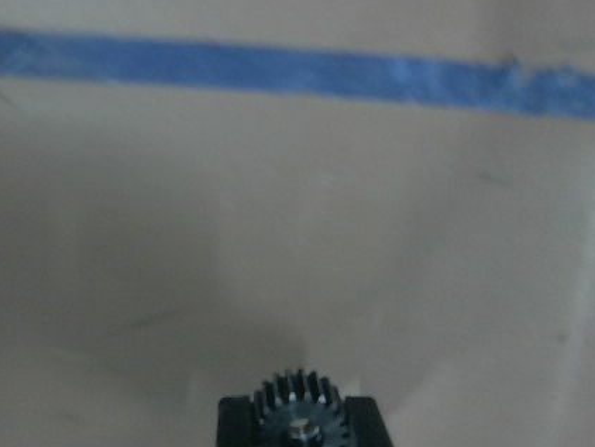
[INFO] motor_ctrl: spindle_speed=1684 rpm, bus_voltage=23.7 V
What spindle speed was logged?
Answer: The logged spindle speed was 1684 rpm.
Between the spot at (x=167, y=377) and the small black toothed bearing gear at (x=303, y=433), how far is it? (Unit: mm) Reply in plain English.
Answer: I'd say 44mm.
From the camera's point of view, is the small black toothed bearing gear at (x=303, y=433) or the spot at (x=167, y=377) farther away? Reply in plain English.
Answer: The spot at (x=167, y=377) lies farther out.
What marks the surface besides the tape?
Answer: Faint dark scuffs
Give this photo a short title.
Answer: Gear at the Gripper
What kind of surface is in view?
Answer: It is a plain, dull greyish-beige surface with a strip of tape across it.
